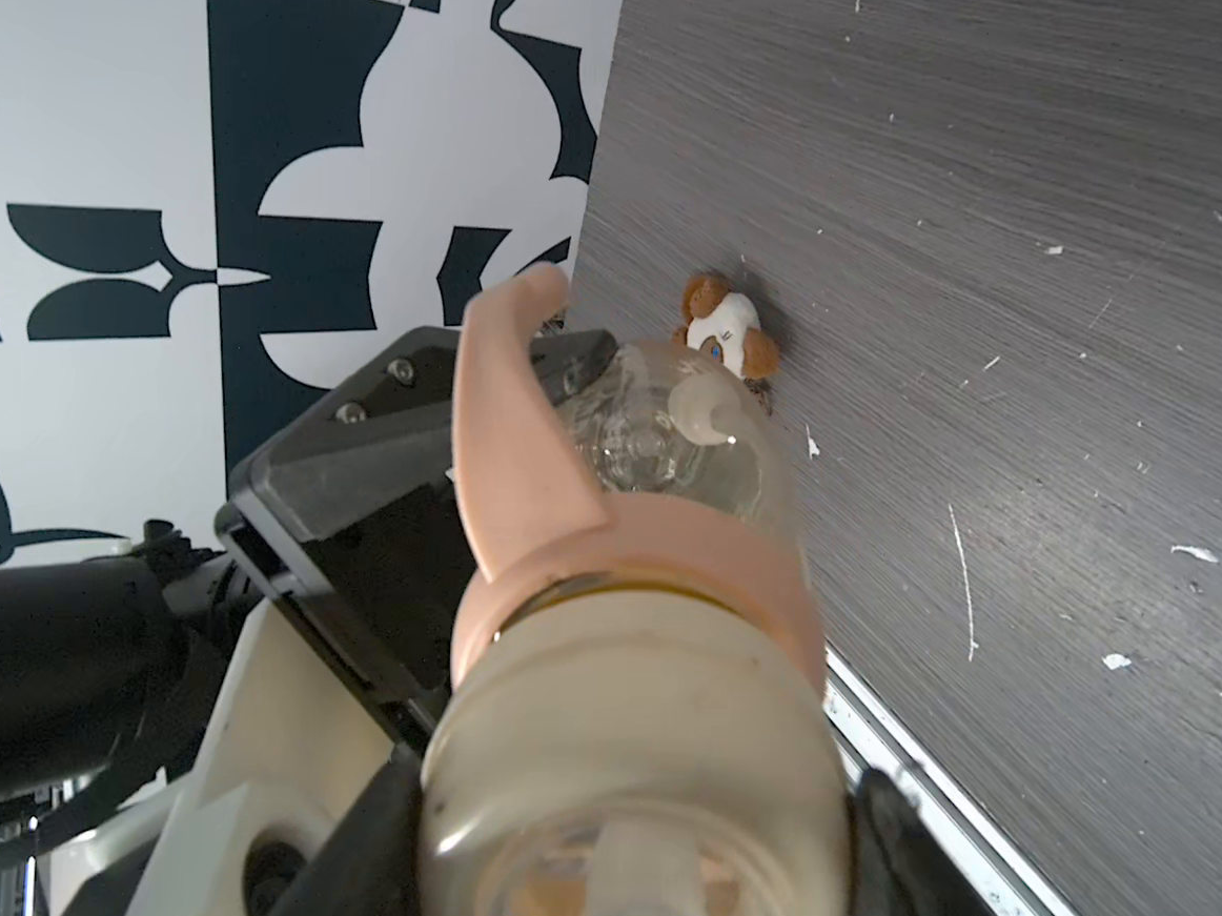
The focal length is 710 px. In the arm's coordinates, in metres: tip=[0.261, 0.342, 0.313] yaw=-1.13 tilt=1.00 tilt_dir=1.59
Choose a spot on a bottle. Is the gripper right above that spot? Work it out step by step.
Bottle: at (634, 790)
Spot straight below the gripper: (661, 802)
Error right in the picture ≈ 0.010 m (measured in the arm's xy plane; from this camera angle, the point appears left of the landing spot)
Error up in the picture ≈ 0.011 m
Picture right, in the arm's axes = (cos(yaw), sin(yaw)) = (cos(-1.13), sin(-1.13)) = (0.427, -0.904)
Picture up, in the arm's axes = (-sin(yaw), cos(yaw)) = (0.904, 0.427)
Move = error right · picture right + error up · picture up = 0.010 · (0.427, -0.904) + 0.011 · (0.904, 0.427) = (0.014, -0.004) m
New position = tip + move = (0.261, 0.342) + (0.014, -0.004) = (0.275, 0.338) m
Distance to move = √(0.014² + (-0.004)²) = 0.015 m
Lined up (within 0.02 m)? 0.015 < 0.02, so yes
